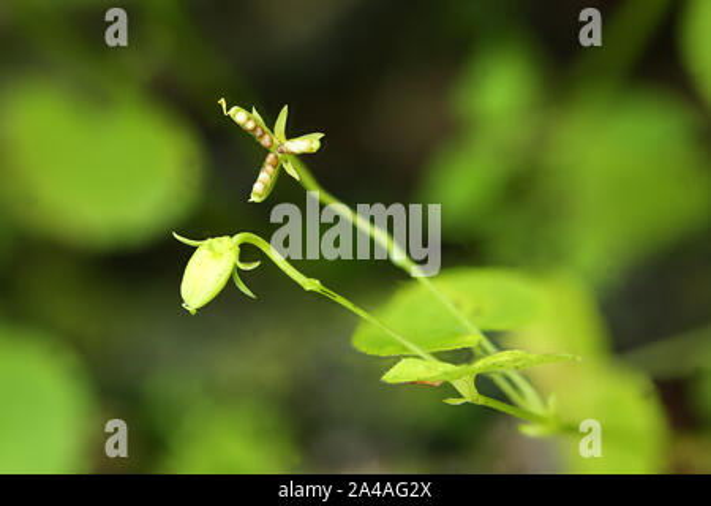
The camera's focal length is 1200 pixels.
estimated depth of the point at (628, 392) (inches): 6.5
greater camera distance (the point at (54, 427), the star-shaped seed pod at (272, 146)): point at (54, 427)
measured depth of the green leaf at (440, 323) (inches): 4.9
